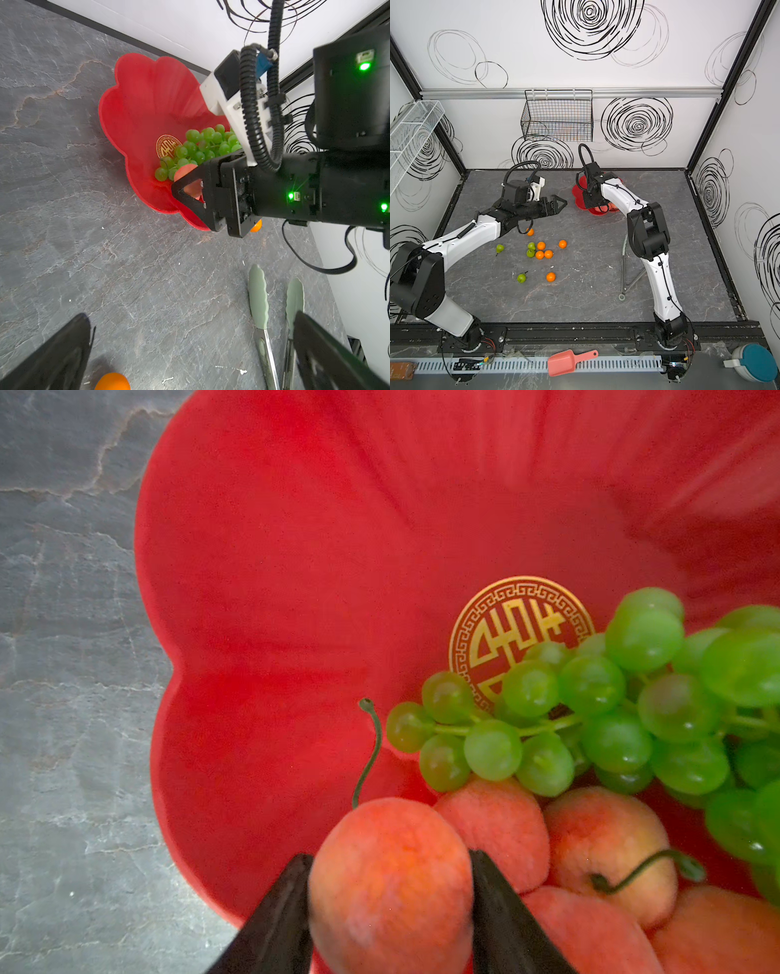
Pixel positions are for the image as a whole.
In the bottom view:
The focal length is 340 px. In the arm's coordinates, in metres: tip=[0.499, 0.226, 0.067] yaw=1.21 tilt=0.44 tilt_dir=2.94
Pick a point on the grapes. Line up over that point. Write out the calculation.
Grapes: pixel (646, 700)
Where the gripper would land: (384, 869)
Offset right in the image: about 0.076 m
Offset up in the image: about 0.044 m
Image right, in the arm's axes = (cos(yaw), sin(yaw)) = (cos(1.21), sin(1.21)) = (0.353, 0.936)
Image up, in the arm's axes = (-sin(yaw), cos(yaw)) = (-0.936, 0.353)
Move = offset right * image right + offset up * image up = 0.076 * (0.353, 0.936) + 0.044 * (-0.936, 0.353) = (-0.014, 0.087) m
Goal = tip + move = (0.499, 0.226) + (-0.014, 0.087) = (0.485, 0.313) m
Length of the move = sqrt((-0.014)^2 + 0.087^2) = 0.088 m
Lined up before the move (within 0.02 m)? 0.088 >= 0.02, so no
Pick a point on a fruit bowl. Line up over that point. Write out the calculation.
Fruit bowl: pixel (307, 534)
Where the gripper would land: (384, 869)
Offset right in the image: about -0.029 m
Offset up in the image: about 0.097 m
Image right, in the arm's axes = (cos(yaw), sin(yaw)) = (cos(1.21), sin(1.21)) = (0.353, 0.936)
Image up, in the arm's axes = (-sin(yaw), cos(yaw)) = (-0.936, 0.353)
Move = offset right * image right + offset up * image up = -0.029 * (0.353, 0.936) + 0.097 * (-0.936, 0.353) = (-0.101, 0.007) m
Goal = tip + move = (0.499, 0.226) + (-0.101, 0.007) = (0.398, 0.233) m
Length of the move = sqrt((-0.101)^2 + 0.007^2) = 0.101 m
Lined up before the move (within 0.02 m)? 0.101 >= 0.02, so no
